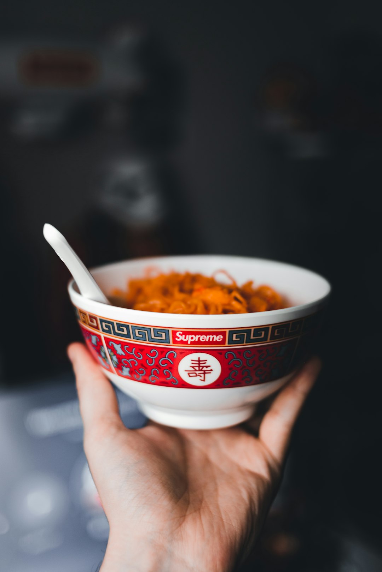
Does the camera see the surface at (19, 451) from a shorter distance than the bowl rim near (203, 316)? Yes or no?
Answer:
no
Is the separation between the bowl base near (196, 418) and the camera under 700 mm? Yes or no?
Answer:
yes
What distance separates the bowl base near (196, 418) from the bowl rim near (203, 316), in millimetres? A rough figure will do. Tell me briefly.
Answer:
My estimate is 92 mm.
Judging from the image, how far is the white spoon near (74, 264) from the surface at (197, 348), in millimetres? A rough figure will do. Tell me briefly.
Answer:
Roughly 102 mm in a straight line.
Using depth, how far is the surface at (70, 420) from the surface at (143, 379), in millimetres? A rough figure will do. Tell me briefly.
Answer:
Roughly 212 mm.
